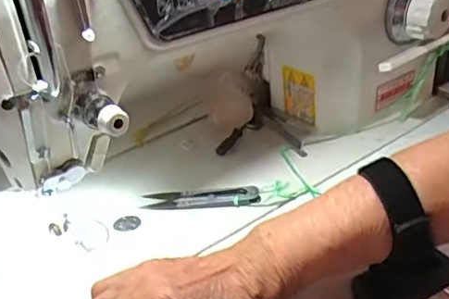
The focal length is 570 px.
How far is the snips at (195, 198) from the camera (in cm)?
47.1
